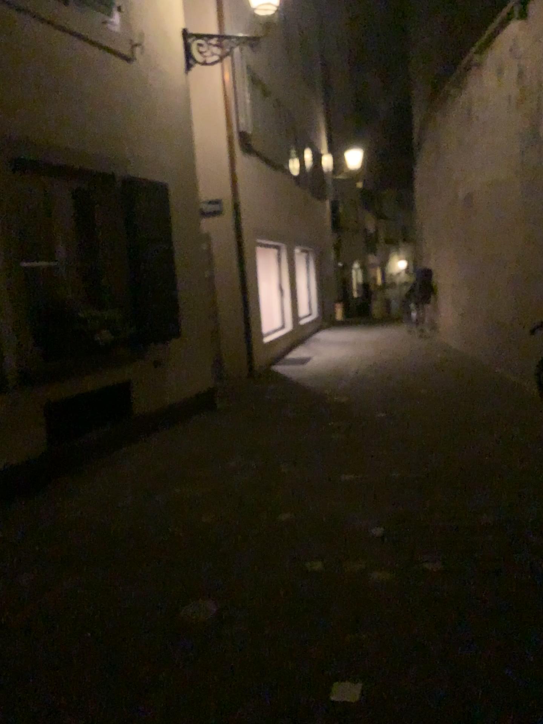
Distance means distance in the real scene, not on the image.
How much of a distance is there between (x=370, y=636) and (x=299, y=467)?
2299 millimetres

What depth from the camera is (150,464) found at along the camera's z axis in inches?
194

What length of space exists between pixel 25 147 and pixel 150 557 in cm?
317

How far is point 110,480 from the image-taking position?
4.57 m

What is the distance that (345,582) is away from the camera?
2979 millimetres

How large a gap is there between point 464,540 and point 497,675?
1076mm

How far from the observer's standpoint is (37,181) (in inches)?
184

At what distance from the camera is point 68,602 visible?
2939 mm

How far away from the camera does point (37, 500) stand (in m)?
4.23

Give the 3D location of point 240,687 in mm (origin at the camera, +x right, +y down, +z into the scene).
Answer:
(-112, 1251, 2297)

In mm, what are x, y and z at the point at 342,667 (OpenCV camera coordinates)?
(274, 1196, 2334)

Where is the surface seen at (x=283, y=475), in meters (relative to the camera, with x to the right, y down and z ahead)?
(0.09, 0.92, 4.62)

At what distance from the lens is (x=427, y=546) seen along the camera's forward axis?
3.25 meters

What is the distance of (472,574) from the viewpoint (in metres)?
2.92

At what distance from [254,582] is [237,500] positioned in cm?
111

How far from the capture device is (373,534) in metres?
3.47
